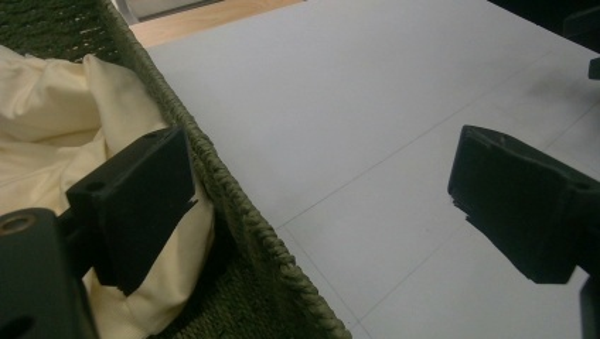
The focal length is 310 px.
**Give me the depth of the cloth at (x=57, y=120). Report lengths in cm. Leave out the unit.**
23.9

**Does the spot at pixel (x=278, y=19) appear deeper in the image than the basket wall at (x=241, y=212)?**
yes

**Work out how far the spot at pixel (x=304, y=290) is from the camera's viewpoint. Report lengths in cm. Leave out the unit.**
11.2

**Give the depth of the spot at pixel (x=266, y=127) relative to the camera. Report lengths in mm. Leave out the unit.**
317

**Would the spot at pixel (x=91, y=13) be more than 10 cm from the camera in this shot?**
yes

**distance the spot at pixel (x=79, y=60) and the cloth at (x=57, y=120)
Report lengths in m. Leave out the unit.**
0.092

